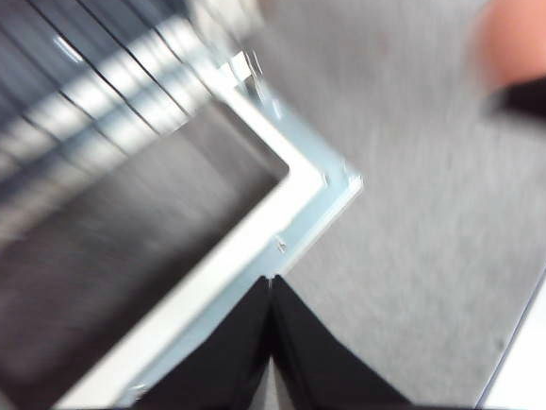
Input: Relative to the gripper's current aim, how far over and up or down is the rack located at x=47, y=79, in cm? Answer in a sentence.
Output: To line the gripper up with the rack located at x=47, y=79, it should move 16.5 cm to the left and 3.2 cm up.
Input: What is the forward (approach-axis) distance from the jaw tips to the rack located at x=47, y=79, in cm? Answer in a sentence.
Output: For the fingertips to be even with the rack located at x=47, y=79, the arm must advance 21.7 cm.
